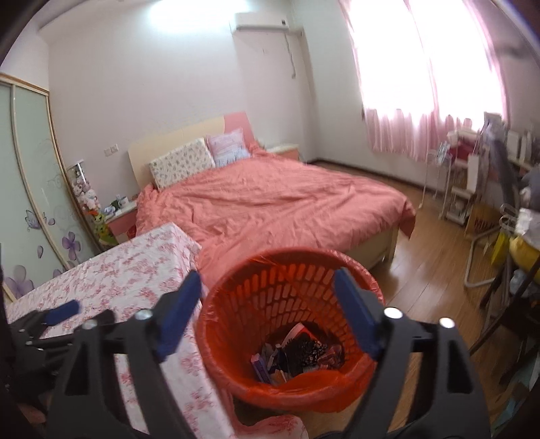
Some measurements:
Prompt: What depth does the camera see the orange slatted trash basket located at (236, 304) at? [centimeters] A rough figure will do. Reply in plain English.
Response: From where the picture was taken, the orange slatted trash basket located at (236, 304) is about 36 centimeters away.

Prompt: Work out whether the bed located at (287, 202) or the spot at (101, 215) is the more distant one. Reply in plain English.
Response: Given the bed located at (287, 202) and the spot at (101, 215), the farther one from the lens is the spot at (101, 215).

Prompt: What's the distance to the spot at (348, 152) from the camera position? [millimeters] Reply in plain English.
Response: In this image, the depth of the spot at (348, 152) is roughly 2633 millimeters.

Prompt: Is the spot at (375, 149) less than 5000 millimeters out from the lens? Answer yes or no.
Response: Yes.

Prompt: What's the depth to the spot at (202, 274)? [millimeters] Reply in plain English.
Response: Measured from the camera, the spot at (202, 274) is 715 millimeters away.

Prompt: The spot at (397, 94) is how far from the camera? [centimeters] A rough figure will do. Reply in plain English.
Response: The distance from the camera to the spot at (397, 94) is 158 centimeters.

